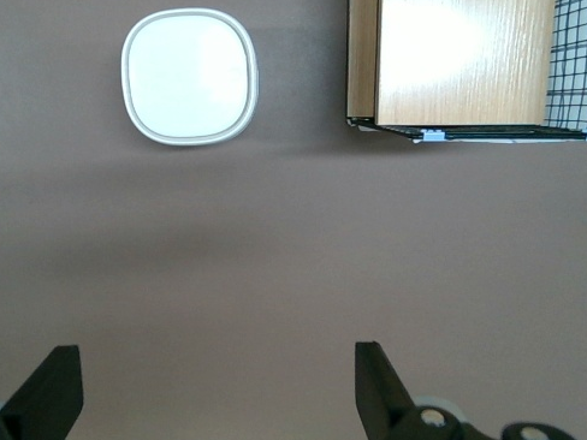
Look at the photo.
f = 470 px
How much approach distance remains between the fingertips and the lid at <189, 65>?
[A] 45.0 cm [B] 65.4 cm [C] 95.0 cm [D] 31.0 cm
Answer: D
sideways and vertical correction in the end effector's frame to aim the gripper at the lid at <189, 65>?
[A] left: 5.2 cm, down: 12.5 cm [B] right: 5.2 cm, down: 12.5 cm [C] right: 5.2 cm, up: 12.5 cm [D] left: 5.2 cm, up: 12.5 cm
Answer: D
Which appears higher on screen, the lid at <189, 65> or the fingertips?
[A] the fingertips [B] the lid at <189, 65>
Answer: B
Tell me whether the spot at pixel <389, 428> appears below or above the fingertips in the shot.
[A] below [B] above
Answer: A
